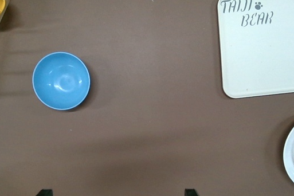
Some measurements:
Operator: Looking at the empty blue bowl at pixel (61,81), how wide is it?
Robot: 133 mm, roughly.
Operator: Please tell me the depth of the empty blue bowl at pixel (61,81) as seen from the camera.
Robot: Maybe 556 mm.
